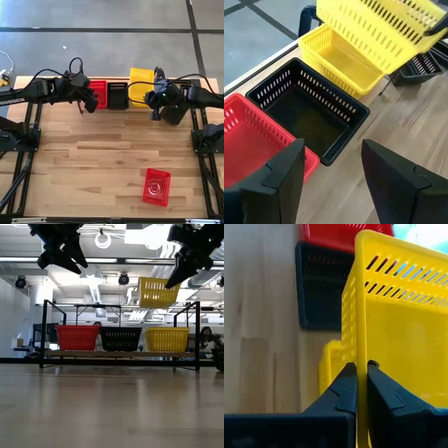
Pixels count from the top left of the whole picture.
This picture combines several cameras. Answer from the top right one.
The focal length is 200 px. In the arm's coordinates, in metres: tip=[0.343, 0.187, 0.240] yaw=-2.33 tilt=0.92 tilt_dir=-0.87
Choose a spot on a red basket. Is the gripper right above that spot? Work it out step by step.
Red basket: pixel (228, 146)
Spot straight below the gripper: (302, 210)
Error right in the image ≈ -0.129 m
Error up in the image ≈ 0.089 m
Image right, in the arm's axes = (cos(yaw), sin(yaw)) = (cos(-2.33), sin(-2.33)) = (-0.688, -0.725)
Image up, in the arm's axes = (-sin(yaw), cos(yaw)) = (0.725, -0.688)
Move = error right * image right + error up * image up = -0.129 * (-0.688, -0.725) + 0.089 * (0.725, -0.688) = (0.153, 0.032) m
Goal = tip + move = (0.343, 0.187) + (0.153, 0.032) = (0.496, 0.219) m
Distance to move = sqrt(0.153^2 + 0.032^2) = 0.156 m
Lined up (within 0.02 m)? 0.156 >= 0.02, so no
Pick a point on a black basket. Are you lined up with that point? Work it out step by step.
Black basket: pixel (304, 109)
Spot straight below the gripper: (302, 210)
Error right in the image ≈ -0.005 m
Error up in the image ≈ 0.181 m
Image right, in the arm's axes = (cos(yaw), sin(yaw)) = (cos(-2.33), sin(-2.33)) = (-0.688, -0.725)
Image up, in the arm's axes = (-sin(yaw), cos(yaw)) = (0.725, -0.688)
Move = error right * image right + error up * image up = -0.005 * (-0.688, -0.725) + 0.181 * (0.725, -0.688) = (0.135, -0.121) m
Goal = tip + move = (0.343, 0.187) + (0.135, -0.121) = (0.478, 0.066) m
Distance to move = sqrt(0.135^2 + (-0.121)^2) = 0.181 m
Lined up (within 0.02 m)? 0.181 >= 0.02, so no
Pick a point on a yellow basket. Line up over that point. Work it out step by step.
Yellow basket: pixel (340, 56)
Spot straight below the gripper: (302, 210)
Error right in the image ≈ 0.073 m
Error up in the image ≈ 0.331 m
Image right, in the arm's axes = (cos(yaw), sin(yaw)) = (cos(-2.33), sin(-2.33)) = (-0.688, -0.725)
Image up, in the arm's axes = (-sin(yaw), cos(yaw)) = (0.725, -0.688)
Move = error right * image right + error up * image up = 0.073 * (-0.688, -0.725) + 0.331 * (0.725, -0.688) = (0.190, -0.281) m
Goal = tip + move = (0.343, 0.187) + (0.190, -0.281) = (0.533, -0.094) m
Distance to move = sqrt(0.190^2 + (-0.281)^2) = 0.339 m
Lined up before moving (within 0.02 m)? 0.339 >= 0.02, so no
